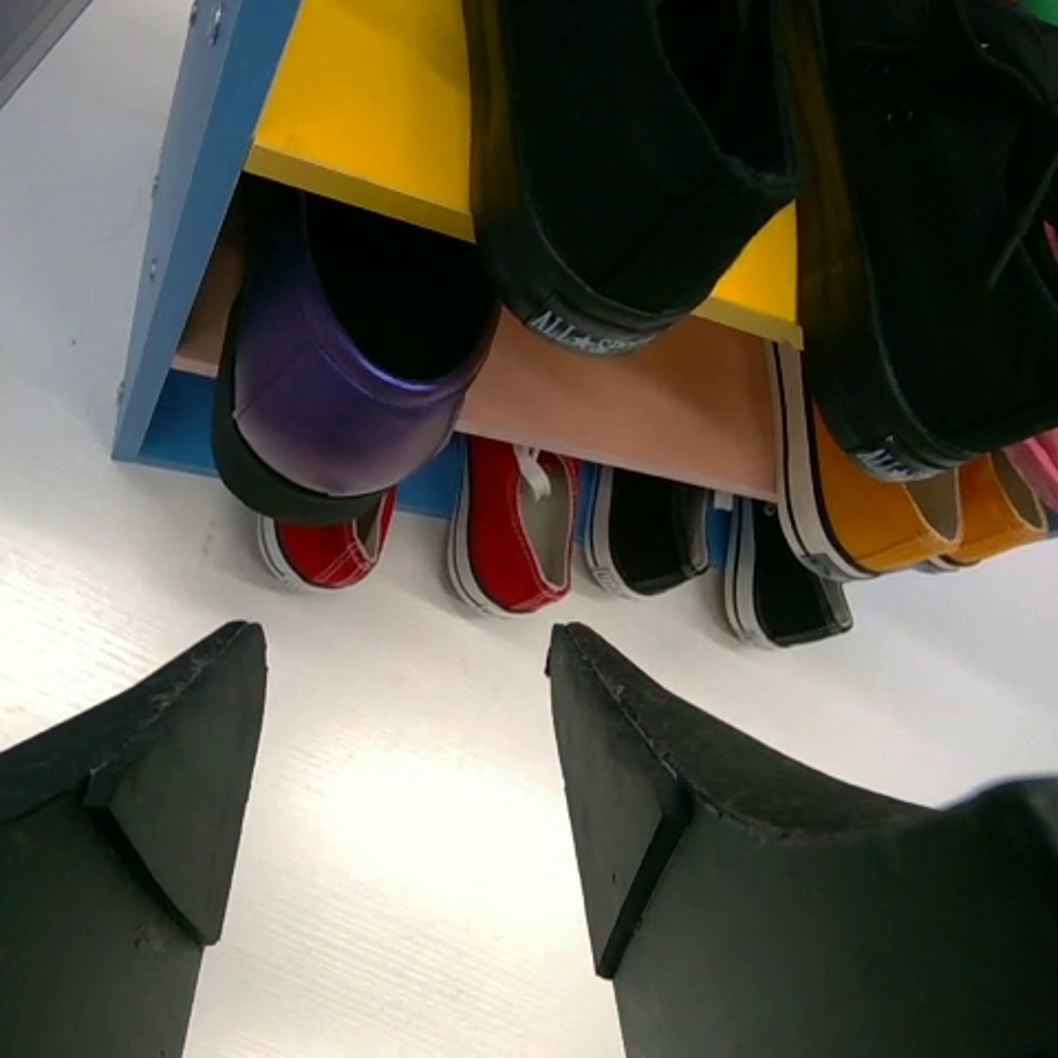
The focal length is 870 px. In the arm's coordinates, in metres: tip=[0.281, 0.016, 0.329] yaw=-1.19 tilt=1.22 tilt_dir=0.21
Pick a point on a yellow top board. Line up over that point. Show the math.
Yellow top board: pixel (362, 126)
Spot straight below the gripper: (160, 747)
Offset right in the picture ≈ 0.004 m
Offset up in the picture ≈ 0.145 m
Picture right, in the arm's axes = (cos(yaw), sin(yaw)) = (cos(-1.19), sin(-1.19)) = (0.372, -0.928)
Picture up, in the arm's axes = (-sin(yaw), cos(yaw)) = (0.928, 0.372)
Move = offset right · picture right + offset up · picture up = 0.004 · (0.372, -0.928) + 0.145 · (0.928, 0.372) = (0.136, 0.050) m
Goal = tip + move = (0.281, 0.016) + (0.136, 0.050) = (0.417, 0.066) m
Distance to move = √(0.136² + 0.050²) = 0.145 m
Lined up before the move (within 0.02 m)? 0.145 ≥ 0.02, so no
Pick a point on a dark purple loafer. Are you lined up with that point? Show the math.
Dark purple loafer: pixel (362, 320)
Spot straight below the gripper: (160, 747)
Offset right in the picture ≈ 0.021 m
Offset up in the picture ≈ 0.115 m
Picture right, in the arm's axes = (cos(yaw), sin(yaw)) = (cos(-1.19), sin(-1.19)) = (0.372, -0.928)
Picture up, in the arm's axes = (-sin(yaw), cos(yaw)) = (0.928, 0.372)
Move = offset right · picture right + offset up · picture up = 0.021 · (0.372, -0.928) + 0.115 · (0.928, 0.372) = (0.115, 0.023) m
Goal = tip + move = (0.281, 0.016) + (0.115, 0.023) = (0.396, 0.039) m
Distance to move = √(0.115² + 0.023²) = 0.117 m
Lined up (within 0.02 m)? 0.117 ≥ 0.02, so no
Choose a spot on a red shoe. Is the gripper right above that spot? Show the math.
Red shoe: pixel (514, 519)
Spot straight below the gripper: (160, 747)
Offset right in the picture ≈ 0.163 m
Offset up in the picture ≈ 0.118 m
Picture right, in the arm's axes = (cos(yaw), sin(yaw)) = (cos(-1.19), sin(-1.19)) = (0.372, -0.928)
Picture up, in the arm's axes = (-sin(yaw), cos(yaw)) = (0.928, 0.372)
Move = offset right · picture right + offset up · picture up = 0.163 · (0.372, -0.928) + 0.118 · (0.928, 0.372) = (0.170, -0.107) m
Goal = tip + move = (0.281, 0.016) + (0.170, -0.107) = (0.451, -0.091) m
Distance to move = √(0.170² + (-0.107)²) = 0.201 m
Lined up (within 0.02 m)? 0.201 ≥ 0.02, so no
